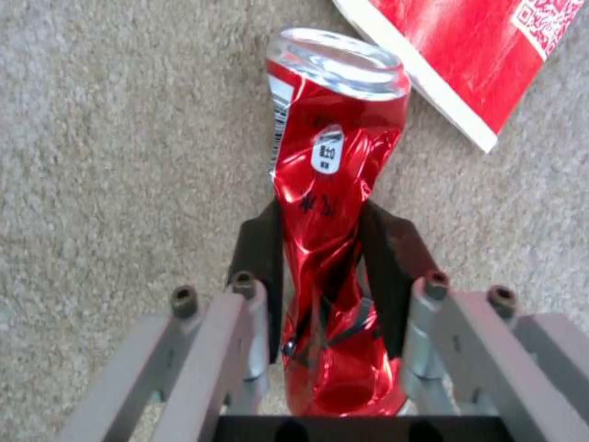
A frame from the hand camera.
Estimate how far from the lens pixel (111,78) is.
=> 5.4 inches
Estimate how far from the lens pixel (324,201) is.
=> 4.5 inches
Estimate how far from the lens the red can at pixel (328,202) is.
=> 4.5 inches
Estimate how far from the lens pixel (458,59) is.
=> 4.9 inches
Estimate how far from the lens pixel (469,207) is.
=> 6.2 inches
Estimate how far from the lens pixel (562,160) is.
=> 6.1 inches
Report the depth value at pixel (468,183).
=> 6.1 inches
Distance, pixel (458,59) to the red can at pixel (328,202)?
=> 2.9 inches
